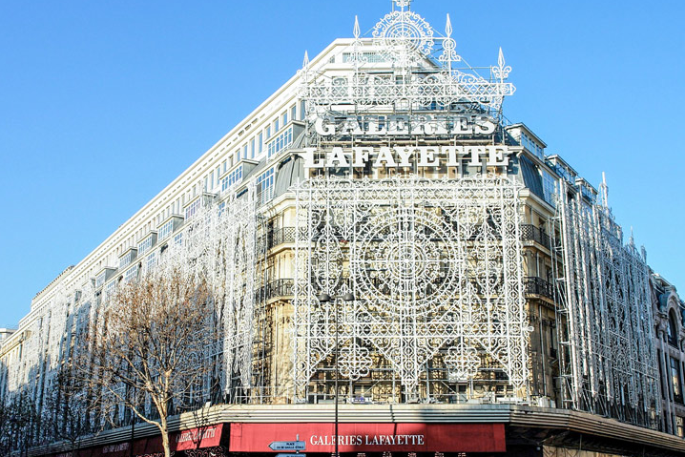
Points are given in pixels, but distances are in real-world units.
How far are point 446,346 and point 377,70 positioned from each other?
756 inches

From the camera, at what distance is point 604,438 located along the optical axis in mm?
41087

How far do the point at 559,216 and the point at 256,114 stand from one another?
83.8 feet

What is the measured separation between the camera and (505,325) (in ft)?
127

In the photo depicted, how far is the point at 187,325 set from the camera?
40468 millimetres

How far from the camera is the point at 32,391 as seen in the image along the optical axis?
76651 mm

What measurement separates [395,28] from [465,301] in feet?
60.1

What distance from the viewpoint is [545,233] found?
4443cm

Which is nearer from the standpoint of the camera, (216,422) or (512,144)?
(216,422)

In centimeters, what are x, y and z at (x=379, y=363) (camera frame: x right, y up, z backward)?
(178, -651, -3918)

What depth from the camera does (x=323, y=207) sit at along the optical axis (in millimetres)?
41066

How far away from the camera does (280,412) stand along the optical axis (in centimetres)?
3599

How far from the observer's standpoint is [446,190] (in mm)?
41042

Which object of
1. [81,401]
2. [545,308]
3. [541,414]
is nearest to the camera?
[541,414]

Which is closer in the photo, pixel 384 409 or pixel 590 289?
pixel 384 409

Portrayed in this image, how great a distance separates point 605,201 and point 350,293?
26091mm

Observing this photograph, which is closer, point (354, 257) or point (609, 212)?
point (354, 257)

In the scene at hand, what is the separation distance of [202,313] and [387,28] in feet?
65.4

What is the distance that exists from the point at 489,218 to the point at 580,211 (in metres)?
7.68

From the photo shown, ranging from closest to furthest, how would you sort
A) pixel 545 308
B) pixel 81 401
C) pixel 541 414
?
pixel 541 414 < pixel 545 308 < pixel 81 401

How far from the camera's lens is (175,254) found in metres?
51.3

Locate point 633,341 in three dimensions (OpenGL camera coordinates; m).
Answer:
(17.77, -6.89, -49.81)

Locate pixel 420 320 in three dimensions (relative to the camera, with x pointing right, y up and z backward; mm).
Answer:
(3789, -4464, -39527)
